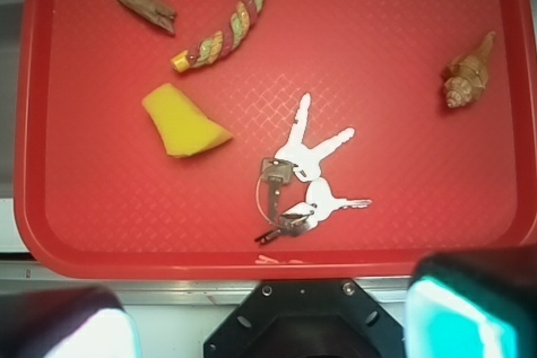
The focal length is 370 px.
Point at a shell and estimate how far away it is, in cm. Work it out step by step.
Location: (468, 76)
Edges: (448, 66), (489, 73)
Size in the image = √((489 - 448)² + (73 - 66)²) = 42 px
Actual size ≈ 3.6 cm
Depth = focal length · actual size / size in the image = 370 · 3.6 / 42 = 31.7 cm
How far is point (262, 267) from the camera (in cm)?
28.9
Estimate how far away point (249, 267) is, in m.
0.289
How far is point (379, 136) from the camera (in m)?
0.316
